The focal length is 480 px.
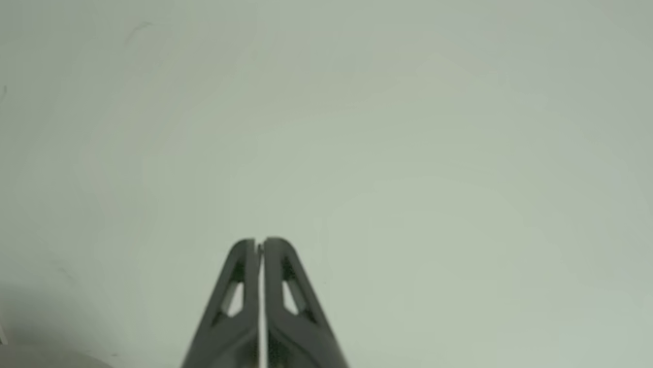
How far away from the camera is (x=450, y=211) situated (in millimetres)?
638

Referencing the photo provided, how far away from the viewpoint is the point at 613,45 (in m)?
0.530

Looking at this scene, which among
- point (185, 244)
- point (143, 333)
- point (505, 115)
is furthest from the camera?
point (143, 333)

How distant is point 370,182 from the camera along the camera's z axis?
2.001 ft

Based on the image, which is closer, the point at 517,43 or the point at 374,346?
the point at 517,43

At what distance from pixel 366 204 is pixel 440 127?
0.133m

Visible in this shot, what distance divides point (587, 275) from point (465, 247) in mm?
172

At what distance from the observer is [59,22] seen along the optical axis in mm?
467

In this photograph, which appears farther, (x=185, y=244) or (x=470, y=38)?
(x=185, y=244)

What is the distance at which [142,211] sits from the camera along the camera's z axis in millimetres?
606

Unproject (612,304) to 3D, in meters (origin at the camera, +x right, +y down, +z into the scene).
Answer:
(0.392, 0.168, 0.726)

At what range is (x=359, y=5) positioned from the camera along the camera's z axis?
495 mm

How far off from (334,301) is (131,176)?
0.348 m

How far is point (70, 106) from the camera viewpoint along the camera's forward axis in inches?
20.40

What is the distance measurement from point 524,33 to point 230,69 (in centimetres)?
30.7

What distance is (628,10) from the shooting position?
0.511 metres

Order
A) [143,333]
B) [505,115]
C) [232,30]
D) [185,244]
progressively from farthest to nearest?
[143,333] > [185,244] > [505,115] > [232,30]

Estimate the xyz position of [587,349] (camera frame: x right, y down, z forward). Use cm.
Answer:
(38.4, 24.8, 77.6)

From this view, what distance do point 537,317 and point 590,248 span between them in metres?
0.137

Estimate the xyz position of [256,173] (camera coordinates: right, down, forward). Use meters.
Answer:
(-0.090, -0.013, 0.591)

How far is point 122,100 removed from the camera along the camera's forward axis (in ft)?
1.710

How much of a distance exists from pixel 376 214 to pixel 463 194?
107 millimetres
